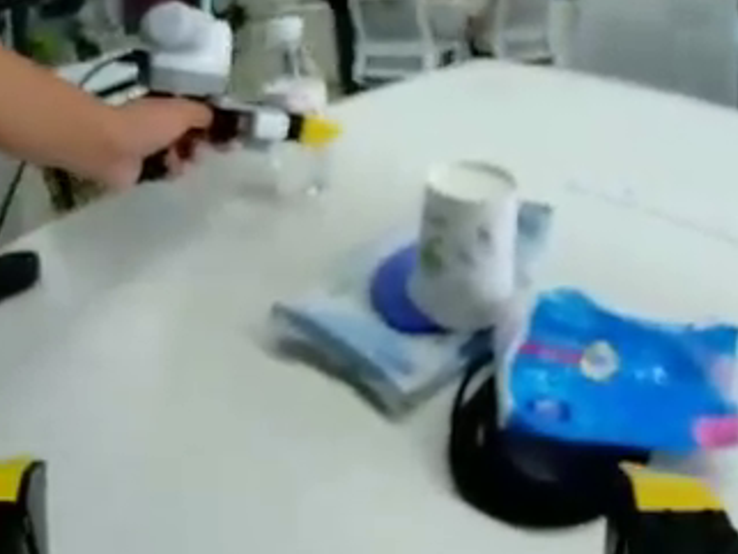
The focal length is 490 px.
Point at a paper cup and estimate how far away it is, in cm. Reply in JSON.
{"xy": [463, 281], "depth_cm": 26.5}
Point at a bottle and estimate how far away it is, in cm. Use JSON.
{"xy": [300, 168], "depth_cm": 49.2}
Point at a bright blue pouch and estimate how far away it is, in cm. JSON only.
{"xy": [589, 373], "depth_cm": 19.5}
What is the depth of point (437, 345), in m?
0.27
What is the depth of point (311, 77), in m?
0.44
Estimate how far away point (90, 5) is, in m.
4.35
